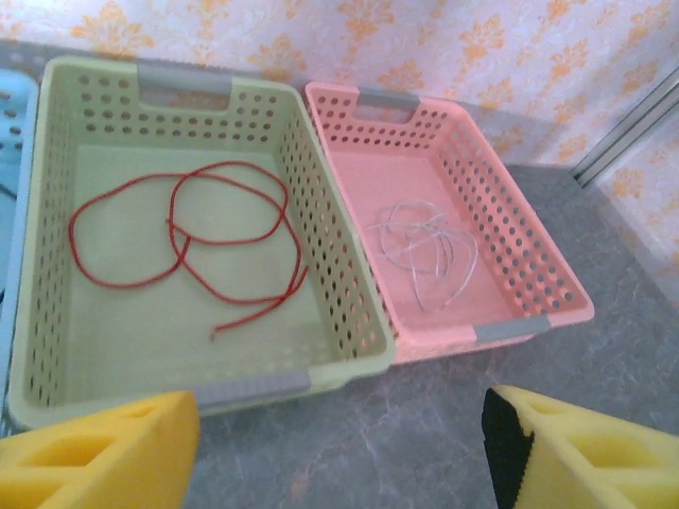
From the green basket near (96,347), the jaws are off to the right as seen in the photo.
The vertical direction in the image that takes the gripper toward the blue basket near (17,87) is up.
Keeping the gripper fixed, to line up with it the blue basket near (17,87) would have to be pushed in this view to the right.
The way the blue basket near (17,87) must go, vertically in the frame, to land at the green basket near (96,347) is down.
